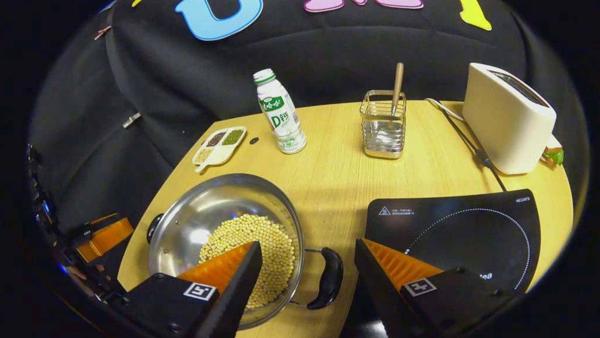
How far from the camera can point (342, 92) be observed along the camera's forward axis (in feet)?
1.909

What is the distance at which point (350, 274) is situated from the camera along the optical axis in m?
0.198

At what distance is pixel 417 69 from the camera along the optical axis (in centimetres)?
43.4

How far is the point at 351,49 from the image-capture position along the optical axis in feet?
1.472

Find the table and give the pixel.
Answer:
(334, 181)

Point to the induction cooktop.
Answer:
(457,234)

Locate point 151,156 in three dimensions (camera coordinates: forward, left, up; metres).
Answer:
(0.733, 0.754, 0.063)

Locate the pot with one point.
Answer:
[225, 240]

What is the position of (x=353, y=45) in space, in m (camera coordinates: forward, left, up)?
(0.437, -0.160, 0.421)

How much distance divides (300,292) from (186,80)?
31.16 inches

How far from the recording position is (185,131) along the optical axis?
70.8cm

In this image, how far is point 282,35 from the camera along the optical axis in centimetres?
45.3

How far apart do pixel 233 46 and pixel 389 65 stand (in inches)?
20.60

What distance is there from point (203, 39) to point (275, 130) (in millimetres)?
506

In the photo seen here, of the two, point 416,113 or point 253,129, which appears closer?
point 416,113

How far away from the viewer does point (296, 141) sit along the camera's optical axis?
0.383 m

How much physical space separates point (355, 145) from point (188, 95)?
2.167 feet

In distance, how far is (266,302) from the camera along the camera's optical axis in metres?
0.170

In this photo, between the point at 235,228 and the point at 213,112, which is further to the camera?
the point at 213,112

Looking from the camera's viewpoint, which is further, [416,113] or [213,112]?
[213,112]
